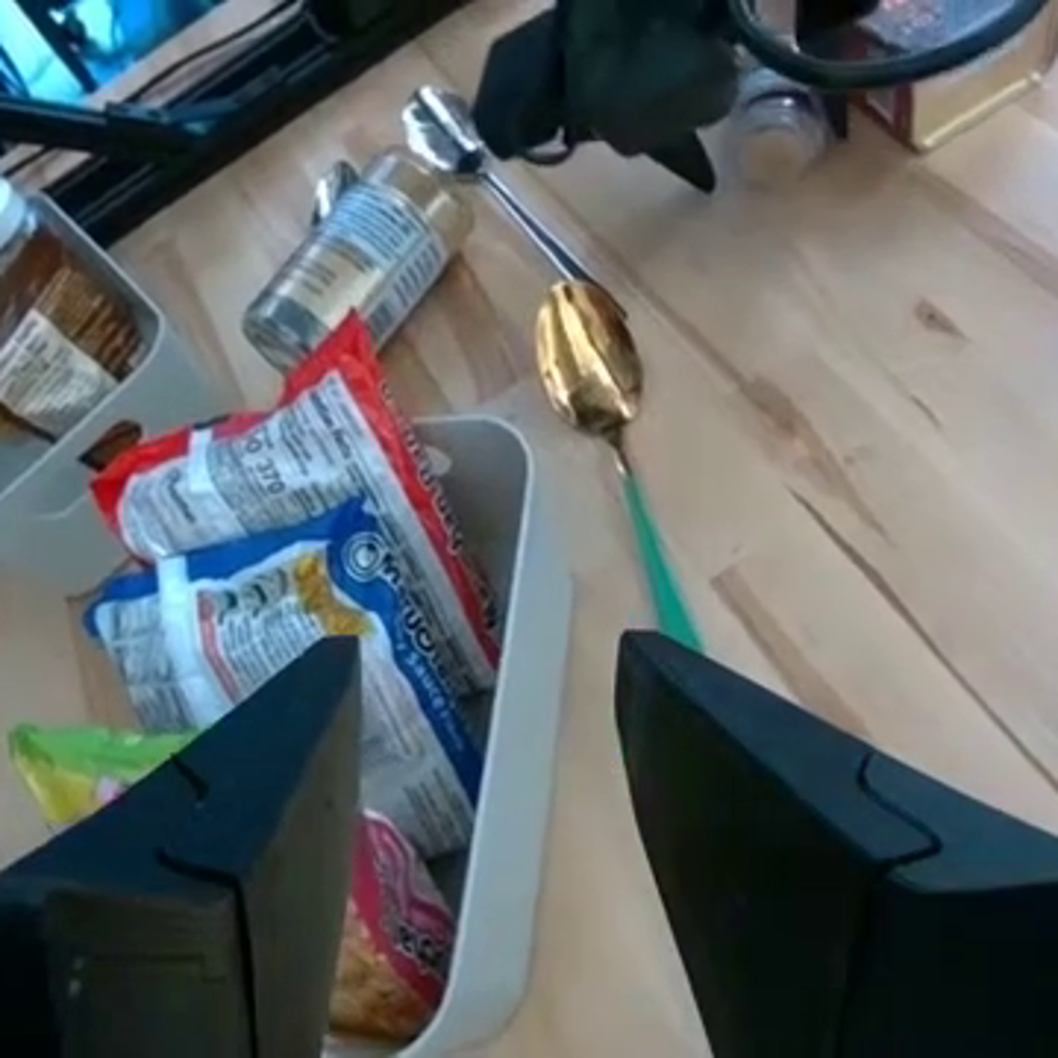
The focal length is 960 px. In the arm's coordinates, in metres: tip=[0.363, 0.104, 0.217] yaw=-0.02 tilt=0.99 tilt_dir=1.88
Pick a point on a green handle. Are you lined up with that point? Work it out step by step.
Green handle: pixel (668, 601)
Spot straight below the gripper: (795, 946)
Gap right in the image ≈ -0.021 m
Gap up in the image ≈ 0.118 m
Image right, in the arm's axes = (cos(yaw), sin(yaw)) = (cos(-0.02), sin(-0.02)) = (1.000, -0.020)
Image up, in the arm's axes = (-sin(yaw), cos(yaw)) = (0.020, 1.000)
Move = gap right × image right + gap up × image up = -0.021 × (1.000, -0.020) + 0.118 × (0.020, 1.000) = (-0.019, 0.118) m
New position = tip + move = (0.363, 0.104) + (-0.019, 0.118) = (0.344, 0.222) m
Distance to move = √((-0.019)² + 0.118²) = 0.120 m
Lined up (within 0.02 m)? 0.120 ≥ 0.02, so no
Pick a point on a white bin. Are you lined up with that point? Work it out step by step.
White bin: pixel (22, 495)
Spot straight below the gripper: (795, 946)
Gap right in the image ≈ -0.261 m
Gap up in the image ≈ 0.178 m
Image right, in the arm's axes = (cos(yaw), sin(yaw)) = (cos(-0.02), sin(-0.02)) = (1.000, -0.020)
Image up, in the arm's axes = (-sin(yaw), cos(yaw)) = (0.020, 1.000)
Move = gap right × image right + gap up × image up = -0.261 × (1.000, -0.020) + 0.178 × (0.020, 1.000) = (-0.257, 0.183) m
New position = tip + move = (0.363, 0.104) + (-0.257, 0.183) = (0.106, 0.287) m
Distance to move = √((-0.257)² + 0.183²) = 0.315 m
Lined up (within 0.02 m)? 0.315 ≥ 0.02, so no
